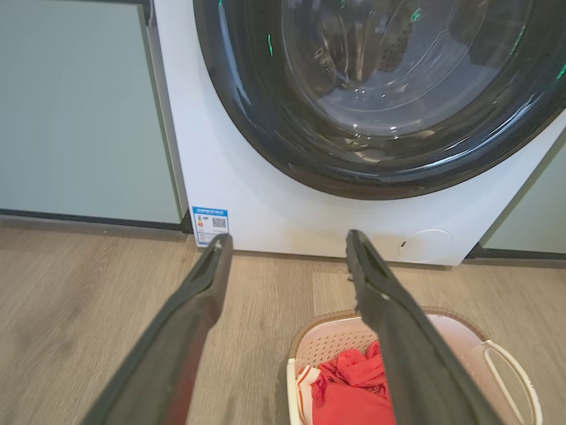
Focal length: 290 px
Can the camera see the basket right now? yep
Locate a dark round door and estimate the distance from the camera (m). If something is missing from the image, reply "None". (392, 89), 0.396 m
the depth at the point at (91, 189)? The depth is 0.551 m.
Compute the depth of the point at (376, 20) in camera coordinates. Somewhere near 0.340 m.
